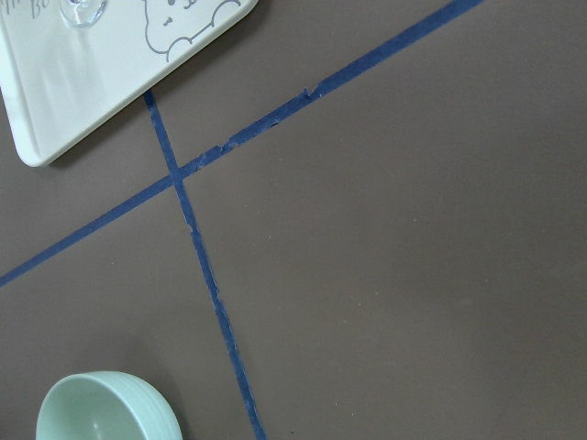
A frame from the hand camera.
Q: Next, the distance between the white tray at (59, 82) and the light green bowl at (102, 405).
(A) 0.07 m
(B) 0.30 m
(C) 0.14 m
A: (B)
